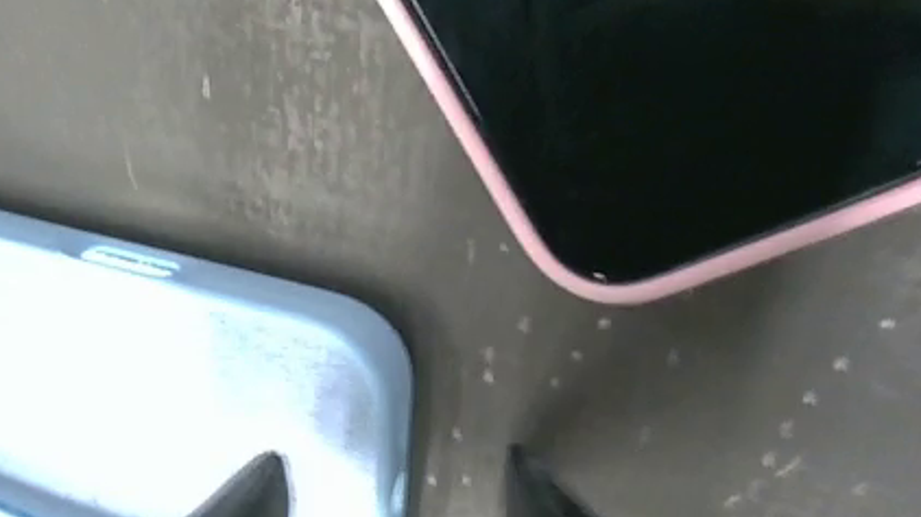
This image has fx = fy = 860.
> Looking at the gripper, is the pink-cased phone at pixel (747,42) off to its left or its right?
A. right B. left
A. right
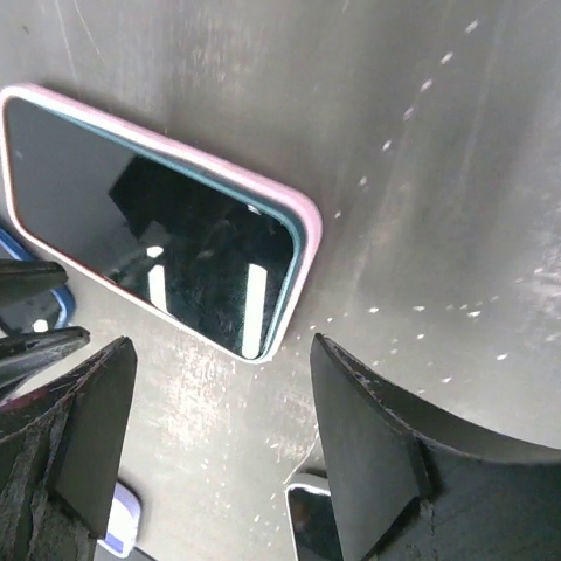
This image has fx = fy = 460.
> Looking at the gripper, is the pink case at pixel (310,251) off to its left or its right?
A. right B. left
A. right
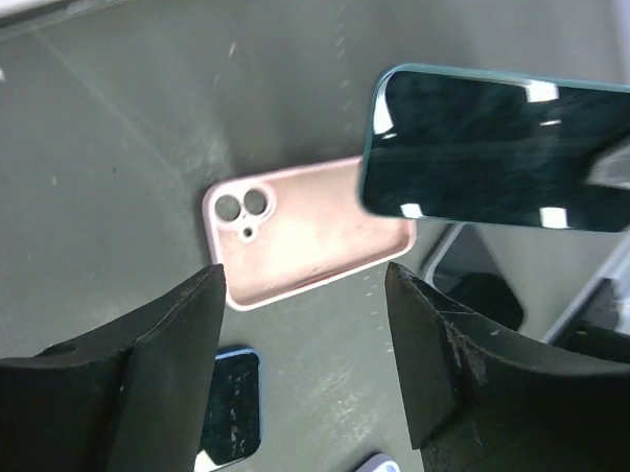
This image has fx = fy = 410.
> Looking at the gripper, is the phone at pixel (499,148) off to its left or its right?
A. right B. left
A. right
